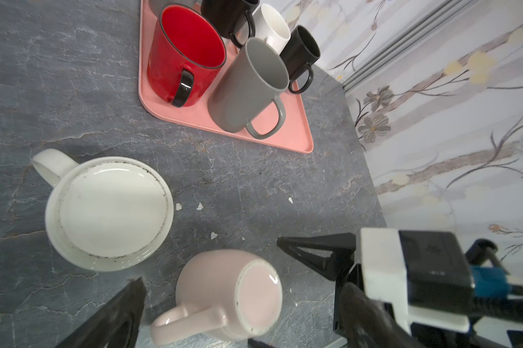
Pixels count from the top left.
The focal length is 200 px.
> Which way must the camera pan, left or right, for the handle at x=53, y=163 to leave the frame without ever passing the middle? Format: JSON
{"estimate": "right"}
> In a depth image where larger numbers mean farther from the camera, which would have the smaller value, the handle or the grey mug at x=254, y=81? Format: JSON
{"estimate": "the handle"}
> In the picture, if the grey mug at x=254, y=81 slid a little to the right, would the sideways gap between the grey mug at x=254, y=81 and the handle widen? Format: JSON
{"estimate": "yes"}
> Would a depth camera at this viewpoint give the grey mug at x=254, y=81 a lesser depth reading than the handle? Format: JSON
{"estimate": "no"}
> Splitting the image down the middle and listing items per half, on which half's list, left or right, does the white mug at x=109, y=214 appear? Format: JSON
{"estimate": "left"}
> If a horizontal line swept up the image from its bottom edge, which would it touch first, the handle or the grey mug at x=254, y=81? Format: JSON
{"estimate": "the handle"}
